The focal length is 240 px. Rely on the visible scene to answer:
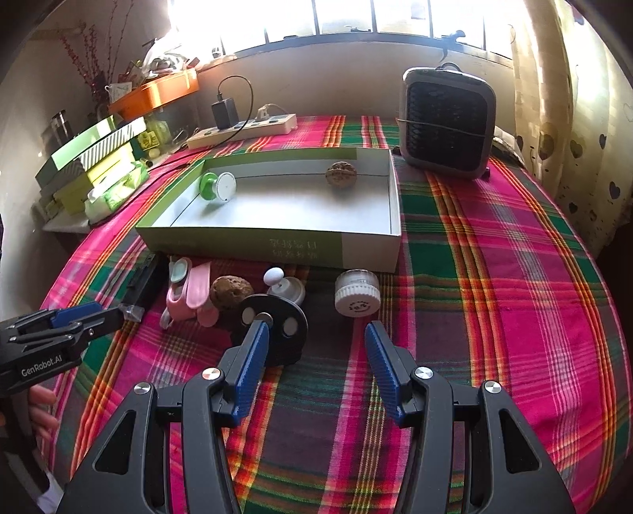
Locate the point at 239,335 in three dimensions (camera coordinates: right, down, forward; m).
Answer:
(-0.044, 0.041, 0.134)

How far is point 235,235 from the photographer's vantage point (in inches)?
6.73

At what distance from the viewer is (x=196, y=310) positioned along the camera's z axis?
5.95 inches

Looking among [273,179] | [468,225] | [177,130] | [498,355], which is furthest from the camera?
[177,130]

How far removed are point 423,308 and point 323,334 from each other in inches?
2.66

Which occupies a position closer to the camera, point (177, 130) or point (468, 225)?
point (468, 225)

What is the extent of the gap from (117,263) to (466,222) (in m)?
0.38

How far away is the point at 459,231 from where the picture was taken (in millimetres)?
189

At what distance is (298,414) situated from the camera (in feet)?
0.37

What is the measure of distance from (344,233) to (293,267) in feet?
0.17

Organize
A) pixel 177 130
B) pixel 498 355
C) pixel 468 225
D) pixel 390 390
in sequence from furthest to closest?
1. pixel 177 130
2. pixel 468 225
3. pixel 498 355
4. pixel 390 390

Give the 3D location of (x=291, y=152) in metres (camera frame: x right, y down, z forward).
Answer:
(-0.027, -0.131, 0.261)

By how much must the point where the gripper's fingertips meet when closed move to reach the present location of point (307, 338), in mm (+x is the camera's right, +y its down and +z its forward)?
(-6, 8, 14)

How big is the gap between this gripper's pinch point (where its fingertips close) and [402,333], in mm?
53

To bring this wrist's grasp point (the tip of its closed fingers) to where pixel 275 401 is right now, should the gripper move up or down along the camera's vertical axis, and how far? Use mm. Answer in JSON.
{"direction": "down", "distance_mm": 38}

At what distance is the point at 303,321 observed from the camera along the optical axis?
13.1cm

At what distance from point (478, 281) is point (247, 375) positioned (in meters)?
0.17

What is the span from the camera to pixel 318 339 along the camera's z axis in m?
0.14

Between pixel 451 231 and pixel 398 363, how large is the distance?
6.12 inches

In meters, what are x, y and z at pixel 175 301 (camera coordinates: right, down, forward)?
(-0.096, 0.025, 0.148)

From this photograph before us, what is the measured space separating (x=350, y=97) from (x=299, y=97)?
0.431 ft

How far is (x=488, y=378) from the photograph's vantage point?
0.11m

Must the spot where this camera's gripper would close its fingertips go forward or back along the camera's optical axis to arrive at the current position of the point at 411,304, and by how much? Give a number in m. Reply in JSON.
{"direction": "forward", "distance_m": 0.020}

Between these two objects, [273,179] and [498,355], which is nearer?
[498,355]

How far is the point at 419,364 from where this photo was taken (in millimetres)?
122

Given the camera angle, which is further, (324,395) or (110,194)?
(110,194)

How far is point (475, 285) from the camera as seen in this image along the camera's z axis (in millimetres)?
151
